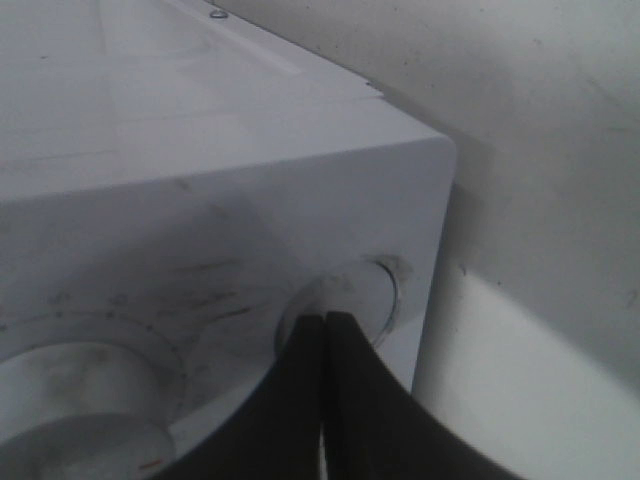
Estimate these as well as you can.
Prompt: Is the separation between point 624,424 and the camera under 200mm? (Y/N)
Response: Y

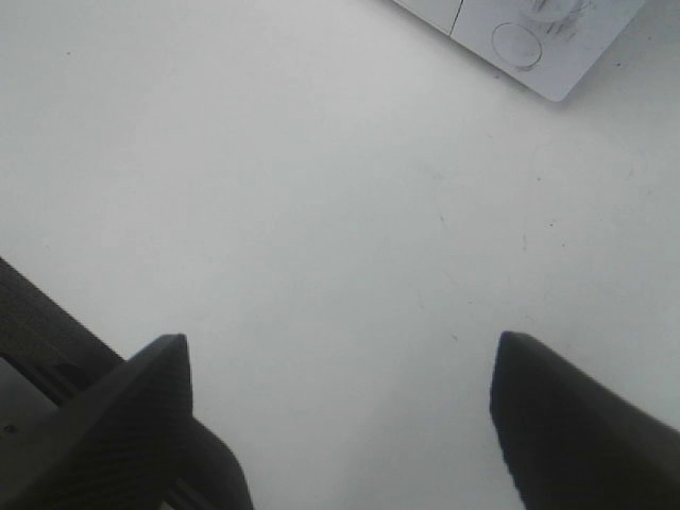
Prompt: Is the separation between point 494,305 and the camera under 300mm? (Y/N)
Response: N

